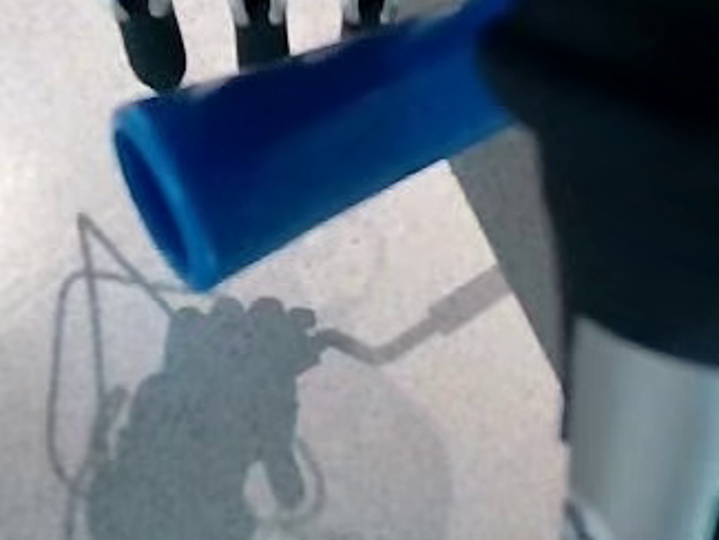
**Question:** depth of the point at <669, 472>
Roughly is fine.
**Answer:** The camera is 8 cm from the point at <669, 472>.

**Question:** is the point at <399, 302> further away than 31 cm from cam
True or false?
**Answer:** true

**Question:** What's the distance to the point at <686, 198> from the camera position? Roughly is fine.
**Answer:** Maybe 6 cm.

